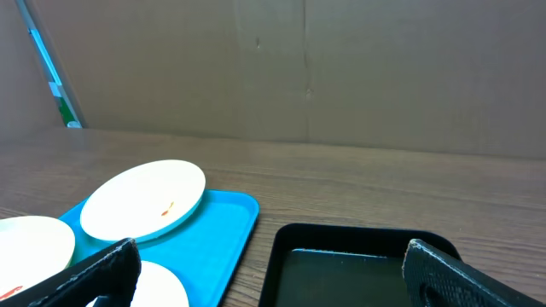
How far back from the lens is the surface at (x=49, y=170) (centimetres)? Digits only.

61.4

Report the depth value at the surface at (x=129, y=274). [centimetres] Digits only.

8.8

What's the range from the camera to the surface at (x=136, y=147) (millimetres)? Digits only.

704

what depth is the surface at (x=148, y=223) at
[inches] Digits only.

15.7

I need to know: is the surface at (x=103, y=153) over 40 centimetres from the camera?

yes

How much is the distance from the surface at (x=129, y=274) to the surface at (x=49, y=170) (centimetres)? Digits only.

69.2

